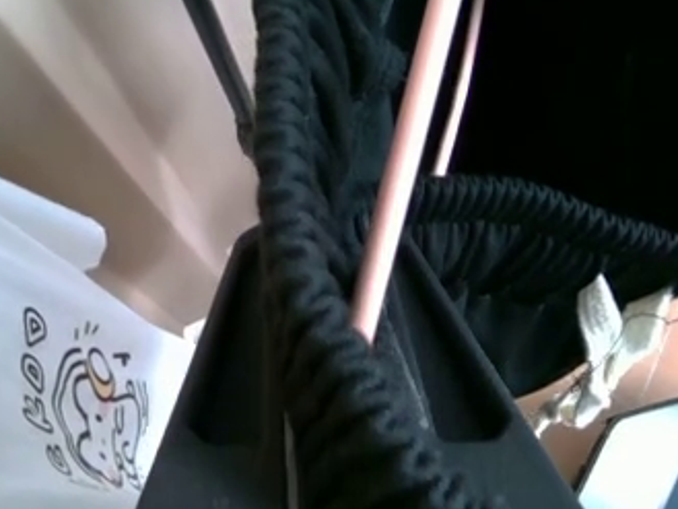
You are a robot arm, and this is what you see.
Operator: Distance of the spot at [11, 326] from the lens, in mm? Number only.
Robot: 488
Operator: I want to know how far the spot at [178, 167] is from the spot at [27, 396]. (Unit: mm) Number only.
Robot: 532
Operator: Estimate the distance between the camera and the spot at [172, 56]. (Unit: mm) Number only.
Robot: 853
Operator: Seen from the camera, which is farther off, the spot at [48, 112] or the spot at [27, 396]?
Robot: spot at [48, 112]
Operator: What's the range from the camera to the spot at [85, 303], in mm? Number only.
Robot: 625
